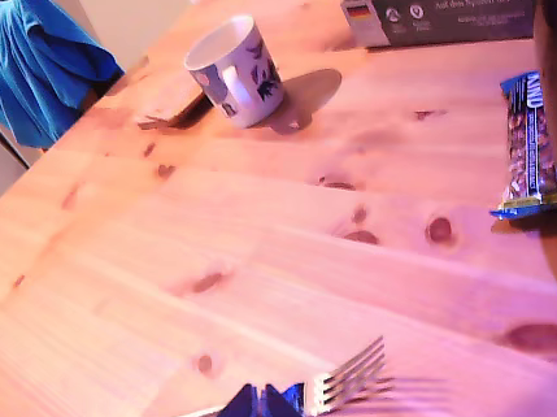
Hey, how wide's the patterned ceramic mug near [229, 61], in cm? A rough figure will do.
It's about 8 centimetres across.
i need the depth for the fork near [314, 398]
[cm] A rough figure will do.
The camera is 36 centimetres from the fork near [314, 398].
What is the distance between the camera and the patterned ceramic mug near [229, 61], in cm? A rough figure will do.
Somewhere near 57 centimetres.
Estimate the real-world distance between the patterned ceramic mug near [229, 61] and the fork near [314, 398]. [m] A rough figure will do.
Straight line: 0.36 metres.
